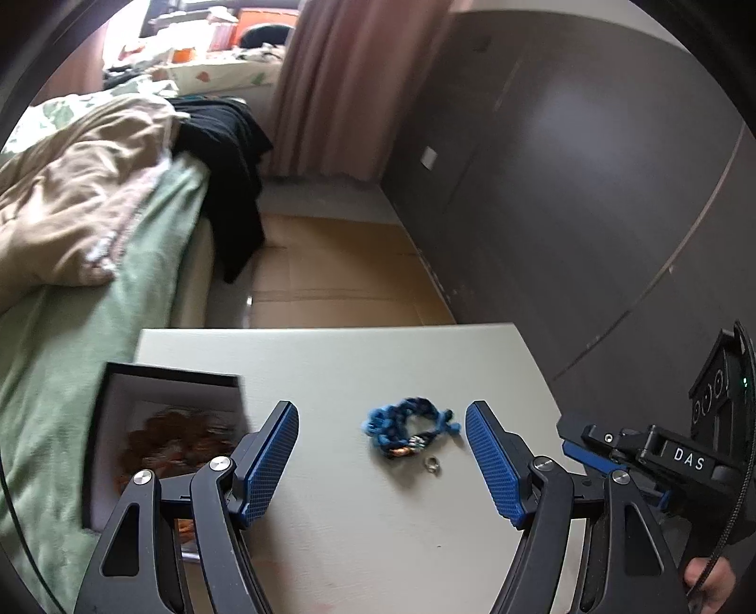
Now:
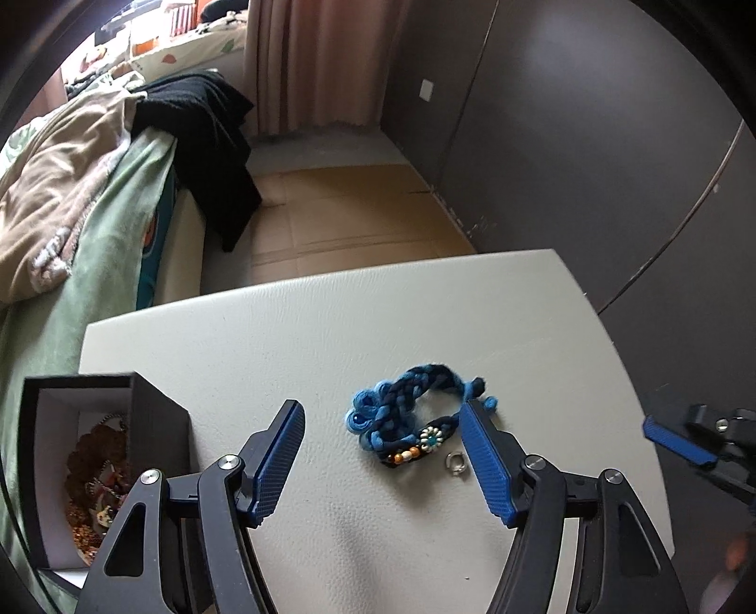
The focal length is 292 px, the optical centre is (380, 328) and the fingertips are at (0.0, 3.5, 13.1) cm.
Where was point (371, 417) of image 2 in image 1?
[380, 425]
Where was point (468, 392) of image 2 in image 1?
[442, 418]
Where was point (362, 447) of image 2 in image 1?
[372, 444]
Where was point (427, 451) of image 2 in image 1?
[415, 451]
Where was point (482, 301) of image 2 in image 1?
[455, 361]
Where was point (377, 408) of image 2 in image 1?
[384, 420]
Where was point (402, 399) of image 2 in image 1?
[400, 416]
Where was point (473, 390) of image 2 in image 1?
[445, 417]
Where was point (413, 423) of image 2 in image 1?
[405, 434]
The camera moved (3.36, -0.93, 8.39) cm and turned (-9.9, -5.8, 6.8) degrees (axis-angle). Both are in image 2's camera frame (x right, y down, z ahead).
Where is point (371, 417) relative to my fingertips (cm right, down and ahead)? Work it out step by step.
Match in image 1: (380, 425)
Lens distortion: small
Without the rotation = (380, 425) rotated by (9.9, 5.8, -6.8) degrees = (417, 370)
Shift in y = 370 − 417 = -47 px
Pixels from centre = 370 − 328 = 42 px
Depth = (focal length × move down − pixels from centre × move ahead) ÷ shift = (292 × (-0.93) − 42 × 8.39) ÷ (-47) = (-271.56 − 352.38) ÷ (-47) = -623.94 ÷ (-47) = 13.3 cm
Right of the camera = (x − centre x) × depth ÷ focal length = (371 − 380) × 13.3 ÷ 292 = -0.4 cm
Down from the camera = (y − centre y) × depth ÷ focal length = (417 − 328) × 13.3 ÷ 292 = 4.1 cm
Offset = (right, down, depth) − fingertips = (-0.4, 4.1, 13.3) − (0.0, 3.5, 13.1) = (-0.4, 0.6, 0.2) cm
Would closing now pinch that exact spot? yes
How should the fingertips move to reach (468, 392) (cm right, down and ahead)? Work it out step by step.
Match in image 1: (442, 418)
Lens distortion: too large to triangulate
Estimated depth ≈ 16.0 cm
Right of the camera ≈ 5.1 cm
Down from the camera ≈ 3.7 cm
Offset = (right, down, depth) − fingertips = (5.1, 3.7, 16.0) − (0.0, 3.5, 13.1) = (5.1, 0.2, 2.9) cm
Would closing now pinch that exact spot? no
